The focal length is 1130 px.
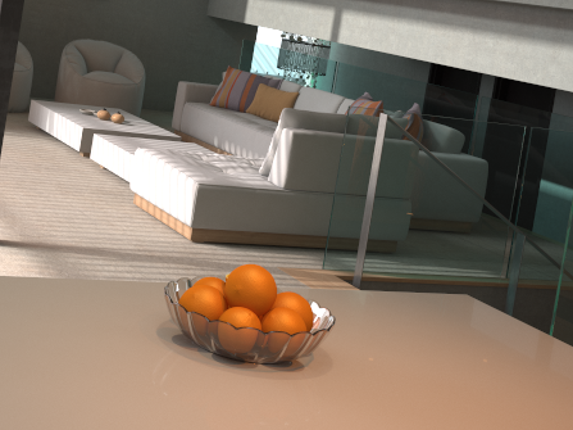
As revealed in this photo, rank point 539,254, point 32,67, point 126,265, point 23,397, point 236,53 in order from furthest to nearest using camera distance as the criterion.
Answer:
point 236,53 > point 32,67 > point 539,254 > point 126,265 > point 23,397

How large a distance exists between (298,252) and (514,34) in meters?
2.85

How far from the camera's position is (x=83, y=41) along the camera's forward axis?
11845 mm

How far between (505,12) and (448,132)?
2237 millimetres

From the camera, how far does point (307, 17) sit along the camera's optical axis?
11.5 meters

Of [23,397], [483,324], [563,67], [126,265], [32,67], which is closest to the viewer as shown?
[23,397]

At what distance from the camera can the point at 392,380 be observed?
7.03ft

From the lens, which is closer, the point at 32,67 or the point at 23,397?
the point at 23,397

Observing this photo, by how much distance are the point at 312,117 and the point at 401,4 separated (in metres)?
3.21

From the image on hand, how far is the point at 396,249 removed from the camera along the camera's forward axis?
716cm

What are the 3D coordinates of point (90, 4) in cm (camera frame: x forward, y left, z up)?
(1261, 221, 236)

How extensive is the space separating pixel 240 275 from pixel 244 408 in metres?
0.29

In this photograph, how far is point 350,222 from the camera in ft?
22.8

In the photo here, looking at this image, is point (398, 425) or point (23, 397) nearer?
point (23, 397)

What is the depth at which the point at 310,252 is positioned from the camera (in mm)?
7327

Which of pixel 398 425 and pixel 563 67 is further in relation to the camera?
pixel 563 67

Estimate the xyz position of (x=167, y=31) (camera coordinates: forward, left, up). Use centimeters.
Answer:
(1317, 138, 213)

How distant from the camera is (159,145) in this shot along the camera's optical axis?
891 cm

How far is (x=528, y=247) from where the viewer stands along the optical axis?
25.2 feet

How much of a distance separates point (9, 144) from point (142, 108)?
4.15 metres

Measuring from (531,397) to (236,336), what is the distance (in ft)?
1.88

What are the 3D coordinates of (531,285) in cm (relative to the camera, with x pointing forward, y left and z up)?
(761, -153, -42)

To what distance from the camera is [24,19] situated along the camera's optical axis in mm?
12282
